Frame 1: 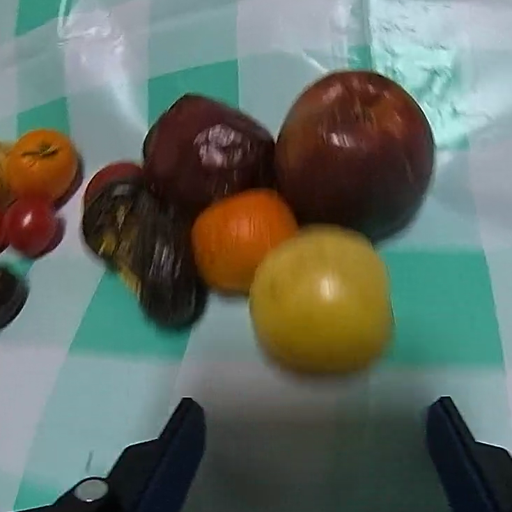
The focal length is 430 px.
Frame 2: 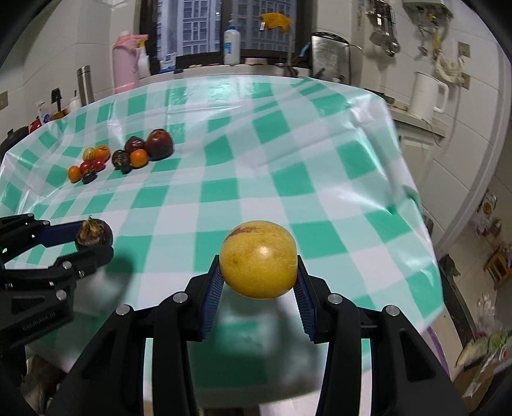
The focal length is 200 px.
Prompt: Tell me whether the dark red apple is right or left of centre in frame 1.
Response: right

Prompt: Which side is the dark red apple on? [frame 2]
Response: left

